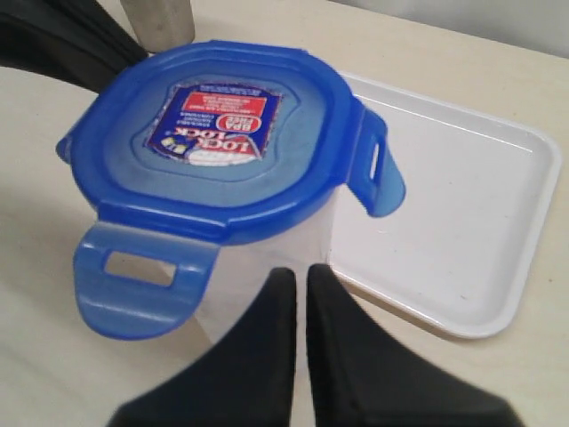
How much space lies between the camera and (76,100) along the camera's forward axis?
44.7 centimetres

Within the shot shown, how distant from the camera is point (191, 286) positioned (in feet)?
0.35

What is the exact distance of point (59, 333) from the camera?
11.55 inches

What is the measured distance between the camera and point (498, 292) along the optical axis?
11.72 inches

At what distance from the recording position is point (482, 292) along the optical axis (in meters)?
0.30

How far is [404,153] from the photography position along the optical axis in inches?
15.16

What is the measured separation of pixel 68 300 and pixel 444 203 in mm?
288

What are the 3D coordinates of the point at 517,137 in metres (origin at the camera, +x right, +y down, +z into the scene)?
(0.206, -0.051, 0.388)

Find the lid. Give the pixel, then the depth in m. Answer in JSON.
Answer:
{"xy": [212, 132], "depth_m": 0.137}

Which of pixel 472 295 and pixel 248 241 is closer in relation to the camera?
pixel 248 241

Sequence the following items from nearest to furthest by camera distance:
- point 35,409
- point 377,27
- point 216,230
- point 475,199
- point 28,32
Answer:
point 216,230 < point 28,32 < point 35,409 < point 475,199 < point 377,27

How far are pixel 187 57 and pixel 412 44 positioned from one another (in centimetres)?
39.3

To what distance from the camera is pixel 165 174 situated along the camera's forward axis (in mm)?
124

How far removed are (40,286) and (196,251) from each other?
0.26 meters

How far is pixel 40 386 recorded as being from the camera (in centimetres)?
27.2

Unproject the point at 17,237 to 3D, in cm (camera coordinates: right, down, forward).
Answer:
(-20.5, 3.2, 34.2)

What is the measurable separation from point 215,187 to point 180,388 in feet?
0.22

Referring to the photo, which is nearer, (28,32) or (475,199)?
(28,32)

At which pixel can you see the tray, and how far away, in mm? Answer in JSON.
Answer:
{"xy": [453, 213], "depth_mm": 343}
